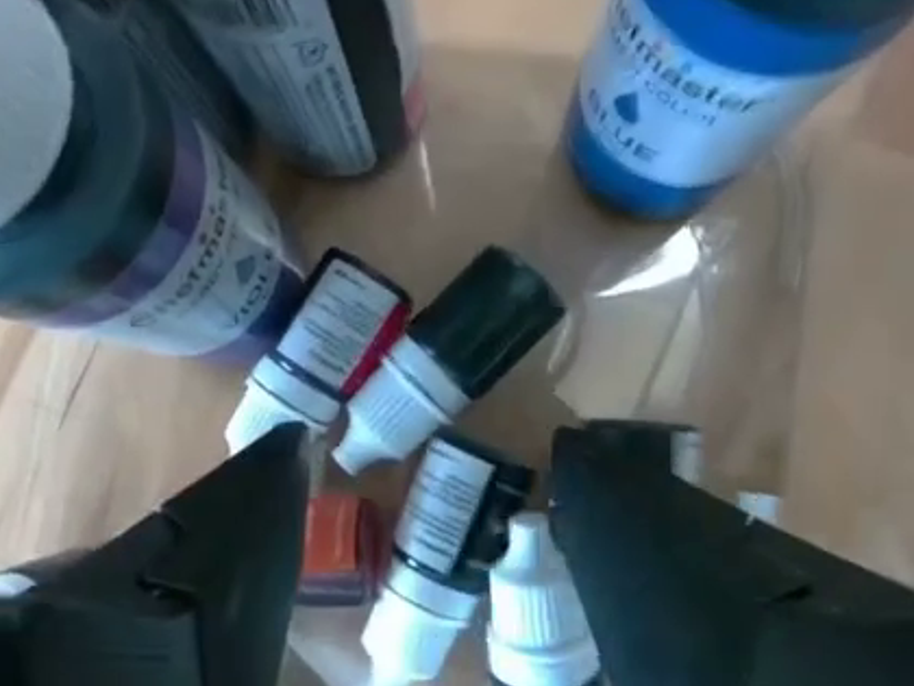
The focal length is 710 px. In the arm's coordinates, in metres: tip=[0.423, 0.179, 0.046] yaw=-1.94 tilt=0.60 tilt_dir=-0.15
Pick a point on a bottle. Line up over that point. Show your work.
Bottle: pixel (484, 323)
Where the gripper would land: (449, 466)
Gap right in the picture ~ 0.006 m
Gap up in the picture ~ 0.025 m
Picture right, in the arm's axes = (cos(yaw), sin(yaw)) = (cos(-1.94), sin(-1.94)) = (-0.361, -0.933)
Picture up, in the arm's axes = (-sin(yaw), cos(yaw)) = (0.933, -0.361)
Move = gap right * picture right + gap up * picture up = 0.006 * (-0.361, -0.933) + 0.025 * (0.933, -0.361) = (0.021, -0.015) m
New position = tip + move = (0.423, 0.179) + (0.021, -0.015) = (0.444, 0.164) m
Length of the move = sqrt(0.021**2 + (-0.015)**2) = 0.026 m
Lined up before the move (within 0.02 m)? 0.026 >= 0.02, so no
